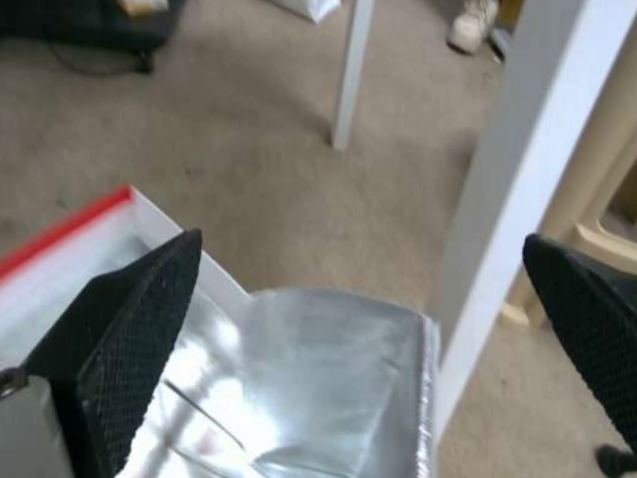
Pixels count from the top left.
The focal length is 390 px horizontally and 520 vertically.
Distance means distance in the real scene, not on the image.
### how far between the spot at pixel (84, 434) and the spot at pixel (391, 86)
approx. 104.3 cm

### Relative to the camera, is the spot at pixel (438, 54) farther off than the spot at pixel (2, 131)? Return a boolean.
true

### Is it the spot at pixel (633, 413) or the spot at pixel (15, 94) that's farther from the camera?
the spot at pixel (15, 94)

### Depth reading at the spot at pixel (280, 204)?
approx. 70.0 cm

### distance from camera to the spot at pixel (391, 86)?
approx. 103.0 cm

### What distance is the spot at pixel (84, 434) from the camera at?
approx. 7.0 cm

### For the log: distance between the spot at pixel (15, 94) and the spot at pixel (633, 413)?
approx. 96.8 cm

